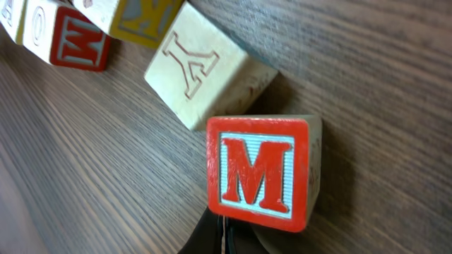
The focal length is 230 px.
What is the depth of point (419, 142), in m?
0.069
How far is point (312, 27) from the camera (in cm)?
8.1
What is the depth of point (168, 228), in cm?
12.4
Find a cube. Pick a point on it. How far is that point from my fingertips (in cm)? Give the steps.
Where the fingertips would meet: pixel (223, 210), depth: about 9.5 cm
Cube: pixel (264, 148), depth: about 6.2 cm
Ahead = object depth - fingertip depth = 6.2 - 9.5 = -3.3 cm
Right of the fingertips: about 1.1 cm
Down from the fingertips: about -2.9 cm
Total distance = sqrt(ahead^2 + right^2 + down^2) = sqrt((-3.3)^2 + 1.1^2 + (-2.9)^2) = 4.5 cm
